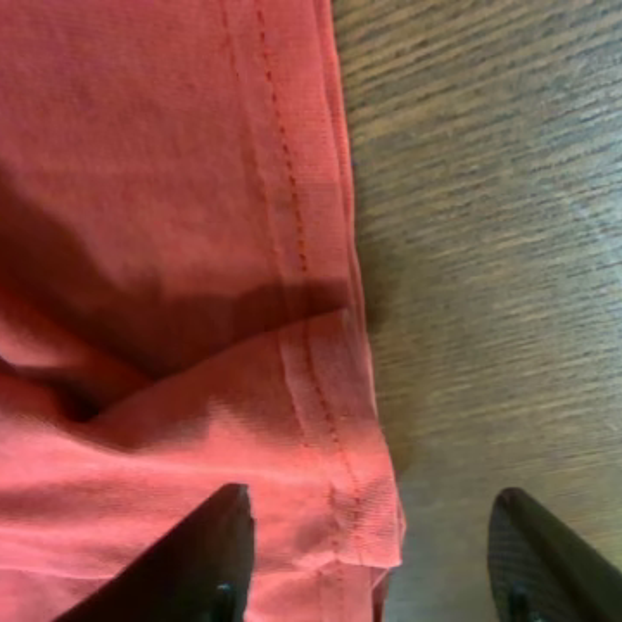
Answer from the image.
- Is the separation between the shirt located at (82,260) and the tool tip below 2 inches? Answer yes or no.
- no
